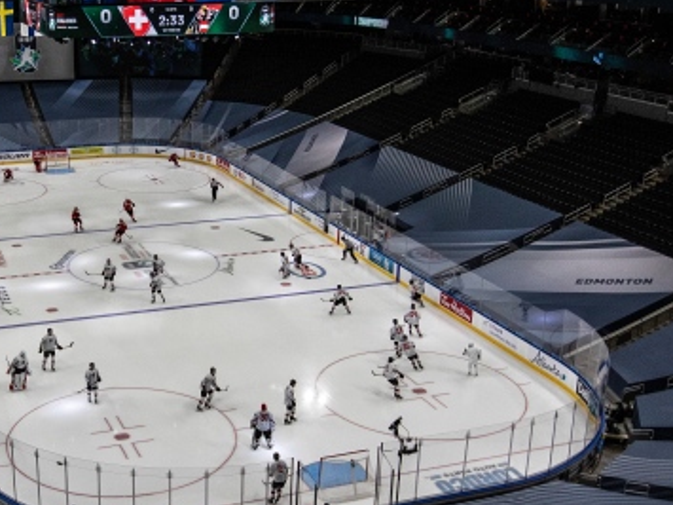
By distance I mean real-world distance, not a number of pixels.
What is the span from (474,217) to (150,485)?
19.7 meters

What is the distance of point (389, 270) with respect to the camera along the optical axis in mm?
33141

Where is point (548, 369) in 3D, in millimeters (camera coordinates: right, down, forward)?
(5157, 2856, 25940)

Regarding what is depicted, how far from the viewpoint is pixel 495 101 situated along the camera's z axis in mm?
44992

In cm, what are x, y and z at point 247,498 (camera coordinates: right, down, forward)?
(-164, 450, 1874)

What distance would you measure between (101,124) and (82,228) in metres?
14.2

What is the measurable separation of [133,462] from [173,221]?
19211 mm

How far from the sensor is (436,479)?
20.2 m

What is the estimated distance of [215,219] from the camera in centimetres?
3880

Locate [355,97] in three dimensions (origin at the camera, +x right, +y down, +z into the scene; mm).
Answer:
(878, -7481, 49708)

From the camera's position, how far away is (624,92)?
4104 cm

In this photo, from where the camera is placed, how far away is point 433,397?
79.6ft

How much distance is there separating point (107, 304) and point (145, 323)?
6.34 ft

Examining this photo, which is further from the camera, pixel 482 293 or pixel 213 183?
pixel 213 183

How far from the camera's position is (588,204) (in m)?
34.6

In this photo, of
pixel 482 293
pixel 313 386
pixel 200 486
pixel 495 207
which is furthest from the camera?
pixel 495 207

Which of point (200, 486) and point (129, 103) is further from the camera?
point (129, 103)

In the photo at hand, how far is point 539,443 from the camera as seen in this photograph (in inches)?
818

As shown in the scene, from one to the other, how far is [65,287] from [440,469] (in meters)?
14.6

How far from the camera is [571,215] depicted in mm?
34259

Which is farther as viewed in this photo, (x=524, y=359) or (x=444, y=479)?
(x=524, y=359)

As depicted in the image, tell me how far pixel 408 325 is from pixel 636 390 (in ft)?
20.5

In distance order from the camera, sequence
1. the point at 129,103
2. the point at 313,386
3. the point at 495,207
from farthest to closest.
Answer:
the point at 129,103
the point at 495,207
the point at 313,386
